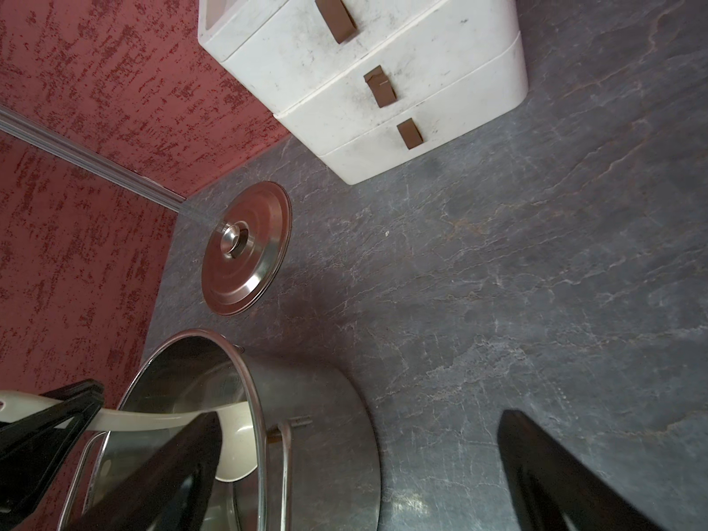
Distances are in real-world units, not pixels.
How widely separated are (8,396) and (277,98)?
322mm

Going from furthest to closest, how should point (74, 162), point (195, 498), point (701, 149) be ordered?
point (74, 162) → point (701, 149) → point (195, 498)

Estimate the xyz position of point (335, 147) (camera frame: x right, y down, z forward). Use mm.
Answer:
(-25, -149, 399)

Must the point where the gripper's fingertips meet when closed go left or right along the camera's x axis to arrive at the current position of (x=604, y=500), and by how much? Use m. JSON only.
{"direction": "right", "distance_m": 0.049}

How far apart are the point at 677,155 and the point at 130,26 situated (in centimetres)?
72.3

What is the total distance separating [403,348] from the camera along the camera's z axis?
0.345 m

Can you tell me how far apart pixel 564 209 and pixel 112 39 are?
703 millimetres

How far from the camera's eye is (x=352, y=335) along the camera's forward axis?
0.391 metres

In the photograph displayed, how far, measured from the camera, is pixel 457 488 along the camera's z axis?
0.276m

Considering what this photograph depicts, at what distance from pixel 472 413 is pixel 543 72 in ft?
1.199

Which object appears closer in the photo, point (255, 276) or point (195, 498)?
point (195, 498)

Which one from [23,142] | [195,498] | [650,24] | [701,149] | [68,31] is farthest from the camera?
[23,142]

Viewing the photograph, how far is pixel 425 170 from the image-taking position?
401 mm

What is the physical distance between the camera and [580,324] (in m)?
0.260

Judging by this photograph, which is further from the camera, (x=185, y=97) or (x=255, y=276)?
(x=185, y=97)

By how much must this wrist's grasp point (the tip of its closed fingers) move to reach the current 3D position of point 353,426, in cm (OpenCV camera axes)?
(-0.1, 10.5, 21.2)

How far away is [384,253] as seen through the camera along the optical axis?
1.310 ft

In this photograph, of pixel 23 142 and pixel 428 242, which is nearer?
pixel 428 242

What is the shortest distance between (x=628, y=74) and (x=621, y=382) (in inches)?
11.00

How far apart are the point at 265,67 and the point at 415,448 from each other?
39.6cm

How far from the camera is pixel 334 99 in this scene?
0.335m

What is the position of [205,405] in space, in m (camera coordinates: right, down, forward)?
(-0.189, 0.166, 0.383)

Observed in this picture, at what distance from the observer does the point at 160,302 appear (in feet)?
2.407

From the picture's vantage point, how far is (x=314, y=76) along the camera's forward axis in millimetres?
313

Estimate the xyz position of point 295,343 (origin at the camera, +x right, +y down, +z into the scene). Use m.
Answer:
(-0.086, 0.106, 0.442)

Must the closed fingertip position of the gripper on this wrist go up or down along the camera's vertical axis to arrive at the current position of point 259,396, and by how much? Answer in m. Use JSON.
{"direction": "down", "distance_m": 0.043}

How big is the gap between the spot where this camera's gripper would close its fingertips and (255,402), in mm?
150
